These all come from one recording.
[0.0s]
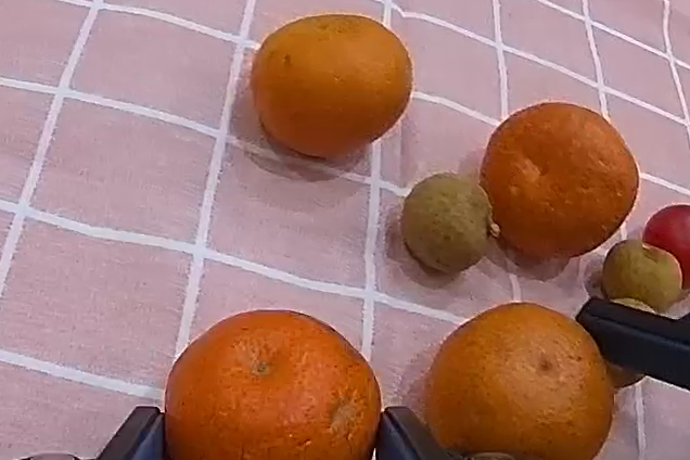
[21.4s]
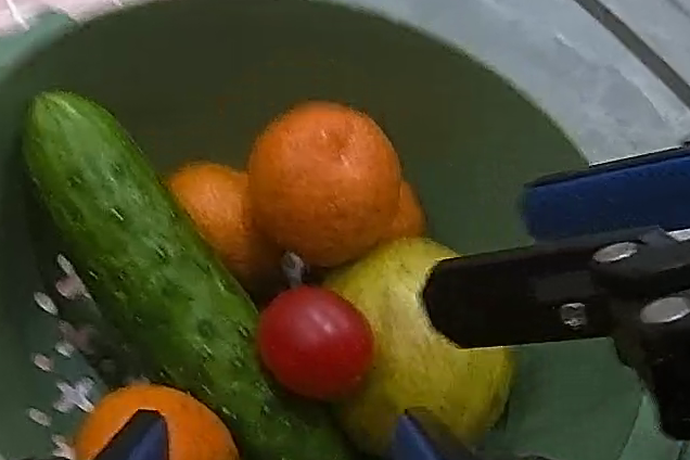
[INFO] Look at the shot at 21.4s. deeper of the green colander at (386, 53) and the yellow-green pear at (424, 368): the green colander
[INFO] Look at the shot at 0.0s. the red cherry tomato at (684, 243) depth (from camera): 23.8 cm
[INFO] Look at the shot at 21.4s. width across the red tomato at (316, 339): 3.1 cm
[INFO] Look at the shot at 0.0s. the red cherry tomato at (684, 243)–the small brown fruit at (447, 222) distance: 9.1 cm
